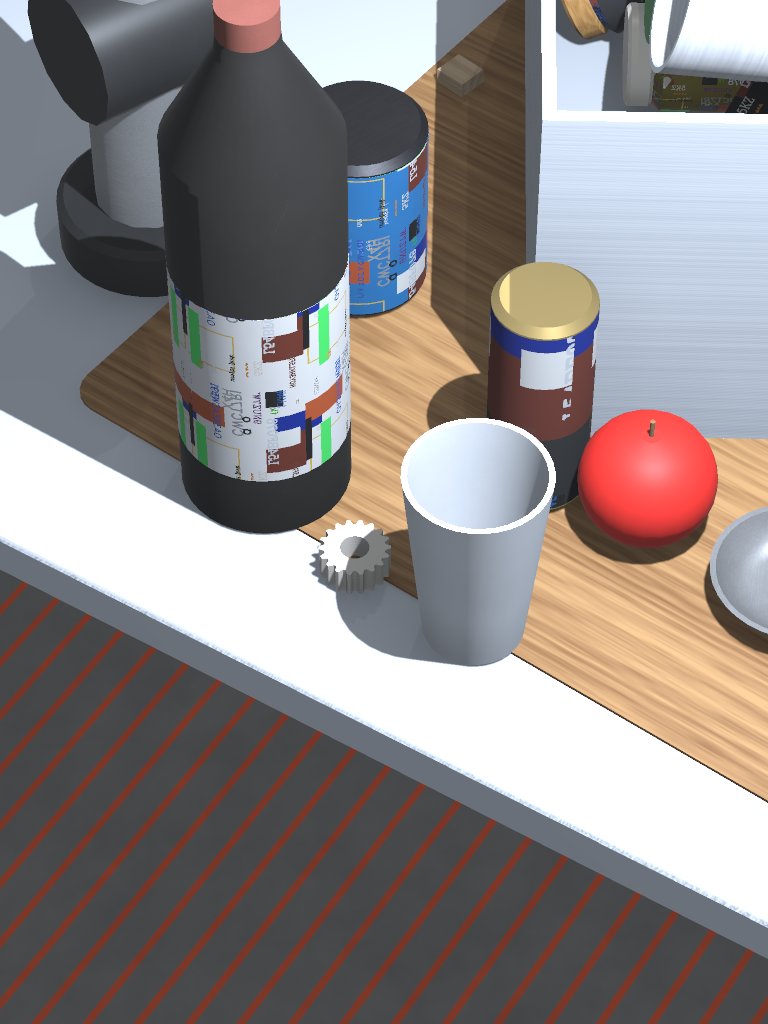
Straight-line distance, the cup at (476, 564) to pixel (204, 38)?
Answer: 0.3 metres or so.
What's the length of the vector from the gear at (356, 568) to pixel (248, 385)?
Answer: It's about 0.1 metres.
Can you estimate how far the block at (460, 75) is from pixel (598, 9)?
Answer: approx 0.1 metres
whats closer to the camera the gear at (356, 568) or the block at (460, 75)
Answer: The nearer one is the gear.
